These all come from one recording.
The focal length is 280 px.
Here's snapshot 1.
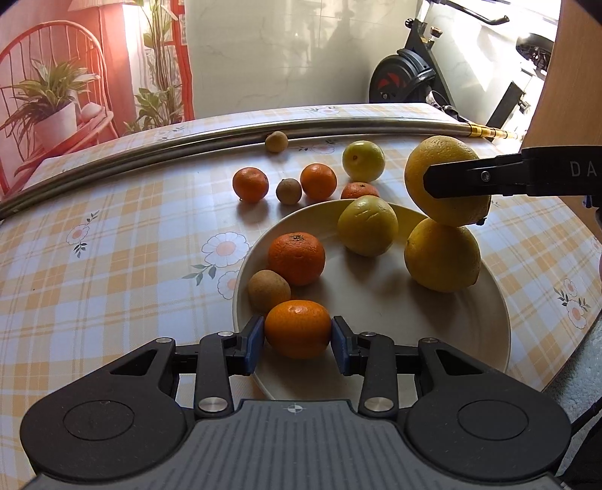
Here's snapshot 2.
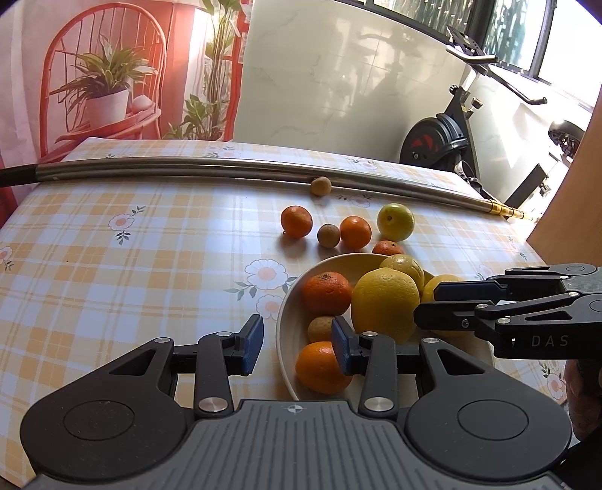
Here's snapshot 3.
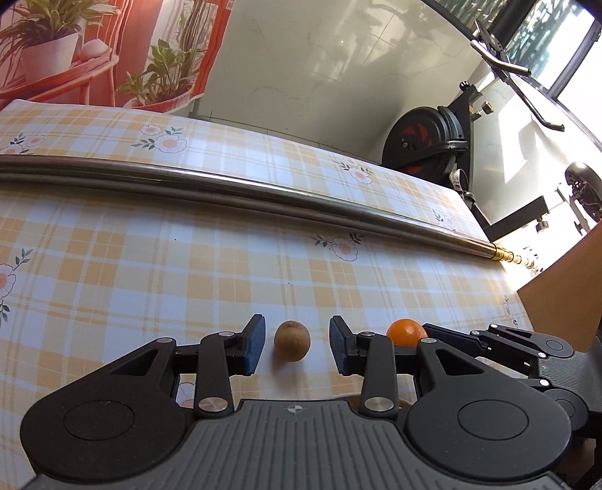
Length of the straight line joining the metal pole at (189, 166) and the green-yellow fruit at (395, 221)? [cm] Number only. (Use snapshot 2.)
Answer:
27.7
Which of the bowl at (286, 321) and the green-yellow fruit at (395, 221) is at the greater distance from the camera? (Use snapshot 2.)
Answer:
green-yellow fruit
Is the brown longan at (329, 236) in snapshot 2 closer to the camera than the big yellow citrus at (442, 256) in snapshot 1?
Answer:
no
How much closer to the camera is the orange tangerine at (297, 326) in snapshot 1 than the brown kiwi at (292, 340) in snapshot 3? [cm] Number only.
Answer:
4.7
